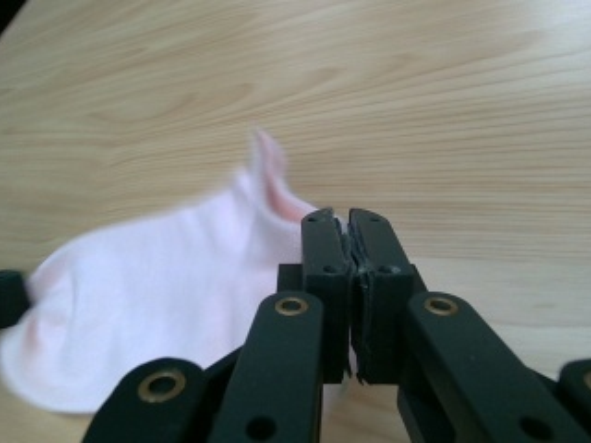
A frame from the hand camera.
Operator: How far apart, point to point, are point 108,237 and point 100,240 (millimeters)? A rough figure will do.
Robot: 4 mm
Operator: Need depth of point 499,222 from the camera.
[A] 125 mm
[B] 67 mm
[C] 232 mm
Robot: A
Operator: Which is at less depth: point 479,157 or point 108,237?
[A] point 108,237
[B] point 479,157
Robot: B
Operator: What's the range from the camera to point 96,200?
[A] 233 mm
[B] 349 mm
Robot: A
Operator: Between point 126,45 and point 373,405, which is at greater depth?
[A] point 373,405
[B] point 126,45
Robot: B
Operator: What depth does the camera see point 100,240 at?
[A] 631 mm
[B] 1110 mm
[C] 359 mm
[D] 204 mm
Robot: D
